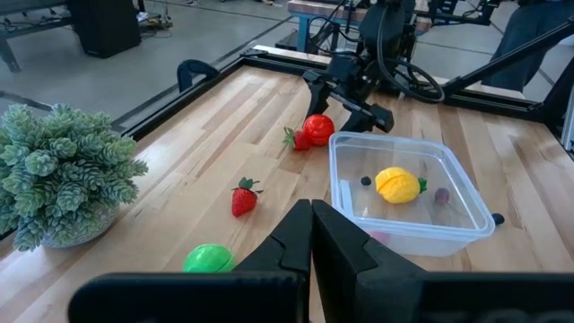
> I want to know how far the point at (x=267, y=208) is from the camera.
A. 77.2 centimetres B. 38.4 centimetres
B. 38.4 centimetres
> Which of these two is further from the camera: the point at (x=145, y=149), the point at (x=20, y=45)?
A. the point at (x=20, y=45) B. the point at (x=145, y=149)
A. the point at (x=20, y=45)
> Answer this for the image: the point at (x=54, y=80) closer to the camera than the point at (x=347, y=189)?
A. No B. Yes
A. No
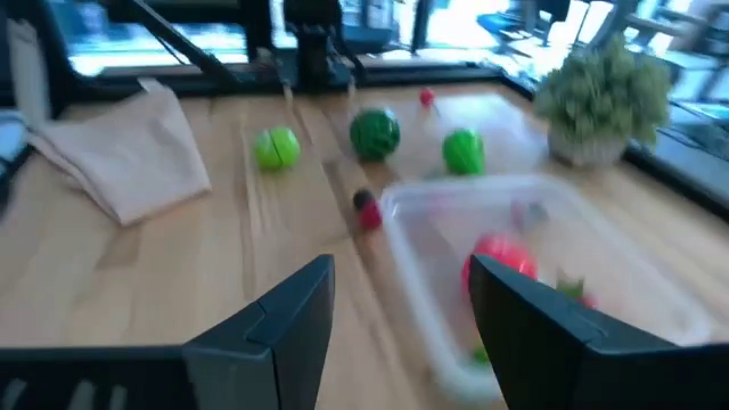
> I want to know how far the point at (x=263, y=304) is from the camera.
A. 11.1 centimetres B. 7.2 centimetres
B. 7.2 centimetres
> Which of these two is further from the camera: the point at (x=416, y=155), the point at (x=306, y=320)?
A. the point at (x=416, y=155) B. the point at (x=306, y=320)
A. the point at (x=416, y=155)
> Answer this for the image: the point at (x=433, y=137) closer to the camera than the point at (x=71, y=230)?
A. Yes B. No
B. No
